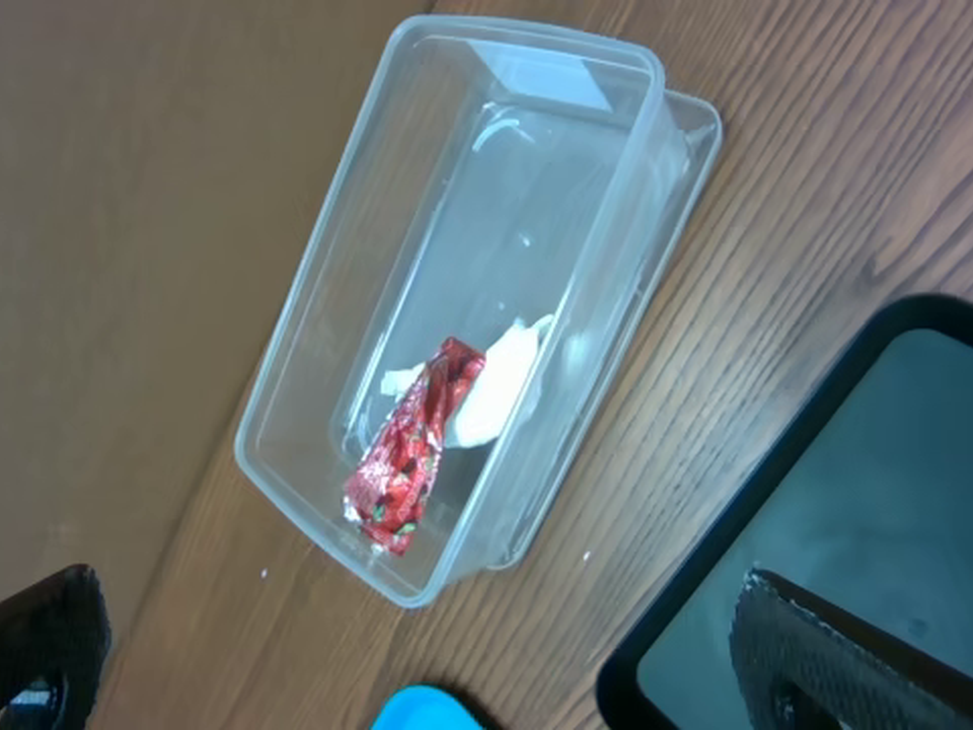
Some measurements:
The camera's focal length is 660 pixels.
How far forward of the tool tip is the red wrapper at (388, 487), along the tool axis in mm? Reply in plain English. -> Roughly 268 mm.
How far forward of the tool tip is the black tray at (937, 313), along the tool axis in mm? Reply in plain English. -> Roughly 222 mm.
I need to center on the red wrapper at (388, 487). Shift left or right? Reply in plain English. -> Pretty sure it's left.
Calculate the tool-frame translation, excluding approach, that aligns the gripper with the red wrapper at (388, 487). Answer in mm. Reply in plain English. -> It's 19 mm to the left and 170 mm down in the gripper's frame.
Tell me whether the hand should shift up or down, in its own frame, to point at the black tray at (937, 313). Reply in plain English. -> In the tool frame, pointing straight at the black tray at (937, 313) requires the gripper to move down.
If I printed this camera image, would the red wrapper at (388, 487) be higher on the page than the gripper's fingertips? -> Yes.
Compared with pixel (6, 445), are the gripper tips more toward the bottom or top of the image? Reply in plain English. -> The gripper tips are nearer the bottom of the image than pixel (6, 445).
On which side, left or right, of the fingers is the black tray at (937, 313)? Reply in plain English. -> Right, I think.
